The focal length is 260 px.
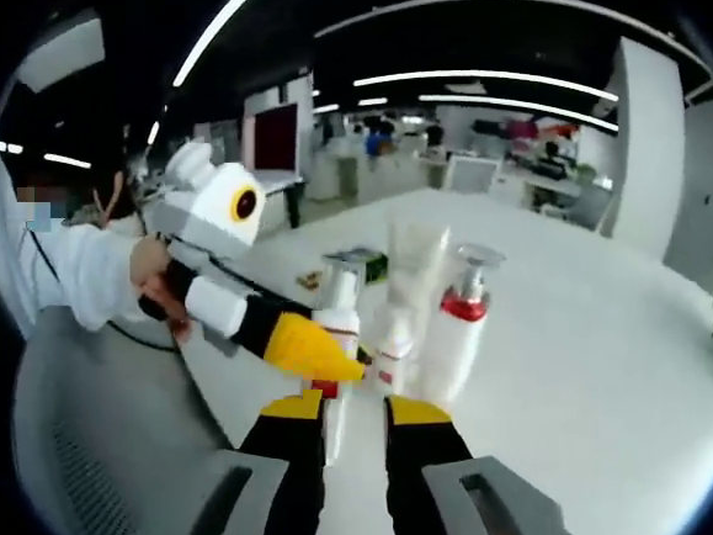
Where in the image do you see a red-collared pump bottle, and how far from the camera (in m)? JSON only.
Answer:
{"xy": [453, 323], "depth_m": 0.197}

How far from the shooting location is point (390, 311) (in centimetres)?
20.4

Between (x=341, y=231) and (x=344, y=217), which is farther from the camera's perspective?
(x=344, y=217)

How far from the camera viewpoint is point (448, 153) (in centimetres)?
255.3

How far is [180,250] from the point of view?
0.13 m

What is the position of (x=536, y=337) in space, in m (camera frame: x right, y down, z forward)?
(0.267, 0.102, 0.312)

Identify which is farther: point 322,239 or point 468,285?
point 322,239

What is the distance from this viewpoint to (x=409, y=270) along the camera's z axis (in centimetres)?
22.1

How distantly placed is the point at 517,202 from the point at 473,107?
9.231 ft

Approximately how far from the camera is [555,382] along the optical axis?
235mm

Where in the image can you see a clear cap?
(345,282)

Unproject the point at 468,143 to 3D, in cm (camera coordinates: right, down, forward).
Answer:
(196.7, -219.8, 394.4)

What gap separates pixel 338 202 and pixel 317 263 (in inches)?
131.39

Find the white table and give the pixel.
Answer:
(589, 335)

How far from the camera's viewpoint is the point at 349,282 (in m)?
0.15

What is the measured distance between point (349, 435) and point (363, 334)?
15.1cm

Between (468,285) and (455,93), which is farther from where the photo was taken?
(455,93)

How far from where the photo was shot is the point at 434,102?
3895mm

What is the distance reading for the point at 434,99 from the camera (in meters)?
3.85

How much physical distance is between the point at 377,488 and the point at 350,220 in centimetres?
71.5

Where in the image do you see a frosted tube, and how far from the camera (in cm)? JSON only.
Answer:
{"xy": [413, 279], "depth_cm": 22.1}
